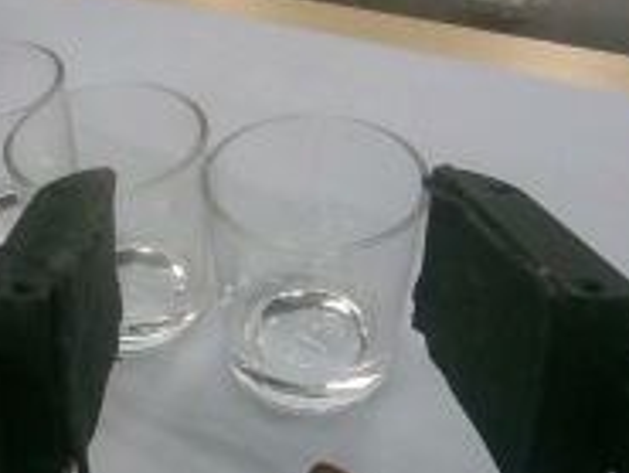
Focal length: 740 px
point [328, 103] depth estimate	43.3 centimetres
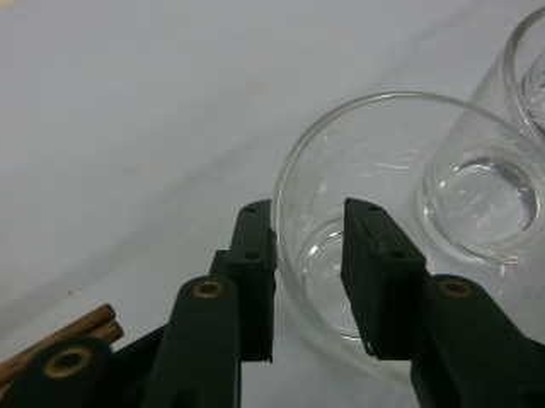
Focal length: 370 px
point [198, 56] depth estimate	21.4 centimetres
